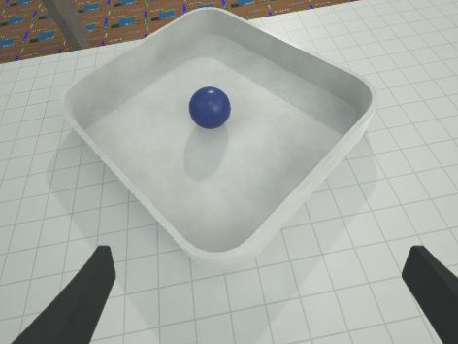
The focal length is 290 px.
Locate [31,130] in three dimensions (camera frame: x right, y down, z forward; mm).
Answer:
(-229, -48, 335)

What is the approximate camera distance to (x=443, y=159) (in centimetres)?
26.7

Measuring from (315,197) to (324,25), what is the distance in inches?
10.33

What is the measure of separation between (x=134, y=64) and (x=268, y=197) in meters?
0.233

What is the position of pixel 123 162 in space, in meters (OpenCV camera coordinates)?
(-0.107, -0.010, 0.296)

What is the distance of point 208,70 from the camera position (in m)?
0.354

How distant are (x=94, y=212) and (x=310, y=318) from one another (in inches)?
8.07

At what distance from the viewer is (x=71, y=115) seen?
1.005 ft

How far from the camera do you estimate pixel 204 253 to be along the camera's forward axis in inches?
8.12

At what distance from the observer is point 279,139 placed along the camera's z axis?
0.958 feet

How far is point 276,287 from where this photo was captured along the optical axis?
0.749ft

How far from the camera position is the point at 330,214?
9.92 inches

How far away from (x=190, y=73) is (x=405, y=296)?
312 millimetres

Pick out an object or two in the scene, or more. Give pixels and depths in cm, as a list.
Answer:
- tray (232,157): 28.6 cm
- ball (209,108): 27.2 cm

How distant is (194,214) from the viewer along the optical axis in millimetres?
261
